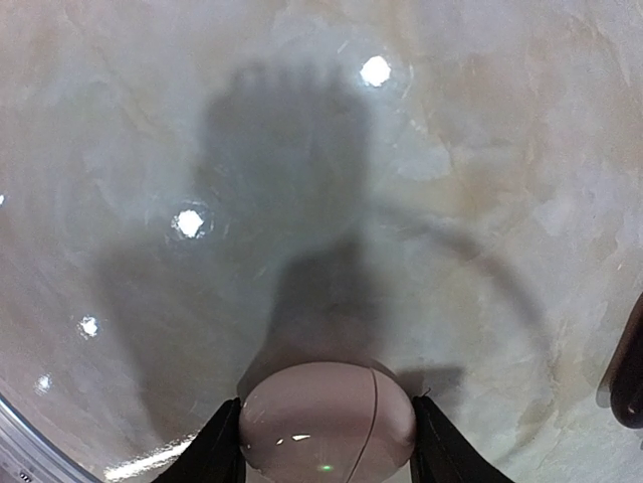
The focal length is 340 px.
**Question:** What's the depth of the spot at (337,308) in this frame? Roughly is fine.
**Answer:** 0.08m.

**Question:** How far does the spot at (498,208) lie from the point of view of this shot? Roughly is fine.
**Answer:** 0.07m.

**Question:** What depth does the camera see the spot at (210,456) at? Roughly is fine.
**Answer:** 0.06m.

